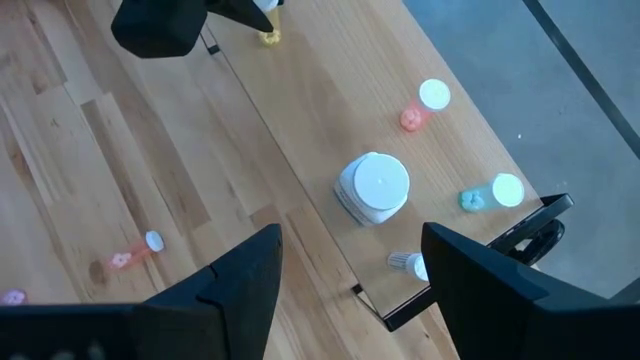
Along the tool axis, the pink-red bottle at pixel [425, 104] sits beyond the tool tip by 6.8 inches.
The lateral offset of the pink-red bottle at pixel [425, 104] from the gripper fingertips is 2.7 inches to the right.
The TCP must translate sideways to align with the large white bottle at pixel [372, 187], by 0.8 inches to the right.
The approach depth from the fingertips to the large white bottle at pixel [372, 187] is about 4.2 inches.
